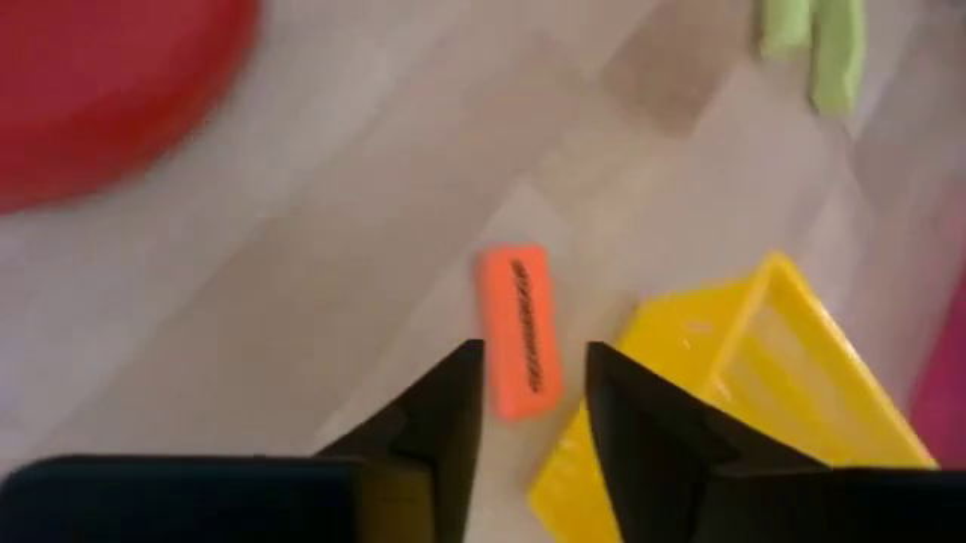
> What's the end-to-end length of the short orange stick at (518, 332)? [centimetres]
5.6
